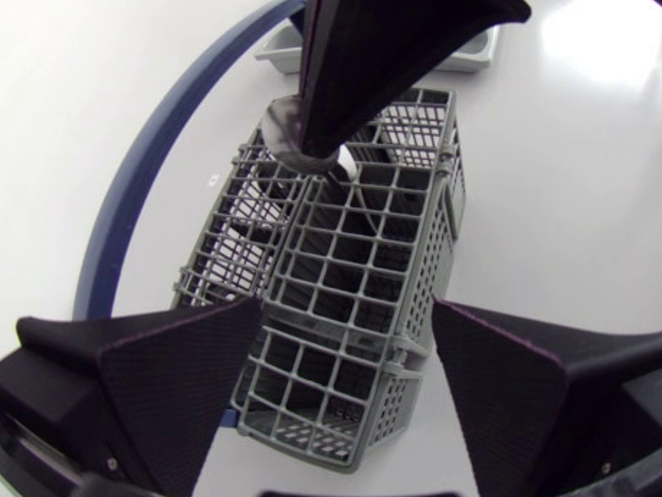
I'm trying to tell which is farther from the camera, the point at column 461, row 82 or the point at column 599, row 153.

the point at column 461, row 82

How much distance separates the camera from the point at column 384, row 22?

6.1 centimeters

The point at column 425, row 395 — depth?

22.3 centimeters

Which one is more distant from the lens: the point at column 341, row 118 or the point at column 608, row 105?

the point at column 608, row 105

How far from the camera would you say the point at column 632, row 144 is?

21.0 centimeters

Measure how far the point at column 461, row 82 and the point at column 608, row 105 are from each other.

18.1 centimeters

